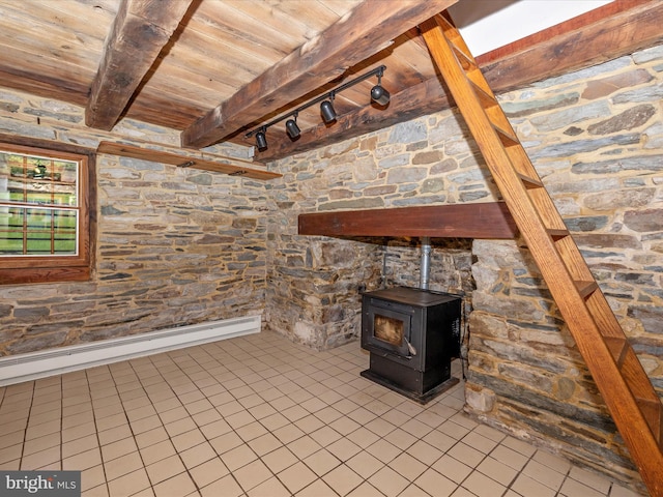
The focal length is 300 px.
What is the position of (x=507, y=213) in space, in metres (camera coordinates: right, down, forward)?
(1.24, -0.24, 2.15)

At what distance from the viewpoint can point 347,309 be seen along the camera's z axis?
4168mm

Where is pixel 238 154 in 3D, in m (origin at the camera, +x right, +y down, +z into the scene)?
(-1.27, -1.28, 4.17)

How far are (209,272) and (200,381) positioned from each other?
148cm

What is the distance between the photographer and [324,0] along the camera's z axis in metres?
1.54

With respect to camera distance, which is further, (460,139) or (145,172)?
(145,172)

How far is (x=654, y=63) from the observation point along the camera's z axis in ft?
5.50

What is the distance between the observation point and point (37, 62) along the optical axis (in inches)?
88.3

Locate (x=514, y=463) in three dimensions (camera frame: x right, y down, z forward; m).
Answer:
(1.22, 1.43, 2.02)

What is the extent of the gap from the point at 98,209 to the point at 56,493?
2.54 metres

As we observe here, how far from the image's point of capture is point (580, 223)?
1.94 m

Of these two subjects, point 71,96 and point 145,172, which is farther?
point 145,172

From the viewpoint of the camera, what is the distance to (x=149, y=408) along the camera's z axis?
8.39 ft

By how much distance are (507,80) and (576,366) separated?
1.94 metres

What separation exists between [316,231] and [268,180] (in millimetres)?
1338

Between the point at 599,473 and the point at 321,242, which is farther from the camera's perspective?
the point at 321,242

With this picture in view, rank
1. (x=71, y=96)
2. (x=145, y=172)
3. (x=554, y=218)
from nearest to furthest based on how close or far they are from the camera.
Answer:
(x=554, y=218)
(x=71, y=96)
(x=145, y=172)

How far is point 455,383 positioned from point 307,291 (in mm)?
1985

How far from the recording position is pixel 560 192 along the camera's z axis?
2.00m

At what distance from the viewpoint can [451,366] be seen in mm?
3416

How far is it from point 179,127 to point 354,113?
206 centimetres

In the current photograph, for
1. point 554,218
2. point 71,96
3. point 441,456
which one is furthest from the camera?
point 71,96

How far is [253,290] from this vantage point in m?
4.52
